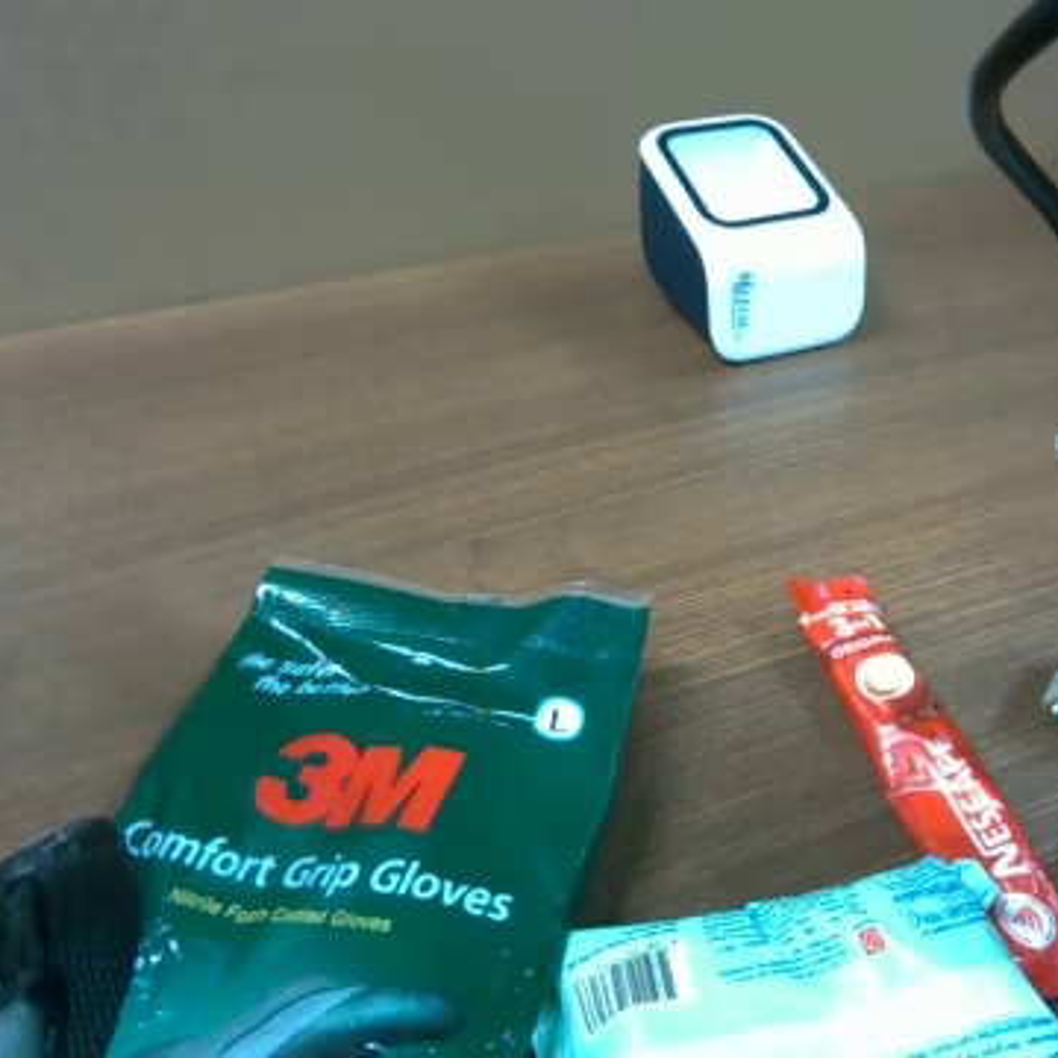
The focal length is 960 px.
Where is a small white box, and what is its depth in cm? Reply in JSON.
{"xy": [753, 239], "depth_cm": 46.1}
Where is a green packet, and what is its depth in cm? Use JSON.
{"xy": [360, 821], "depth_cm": 25.3}
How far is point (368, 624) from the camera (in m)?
0.310
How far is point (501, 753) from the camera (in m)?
0.269
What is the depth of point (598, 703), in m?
0.280
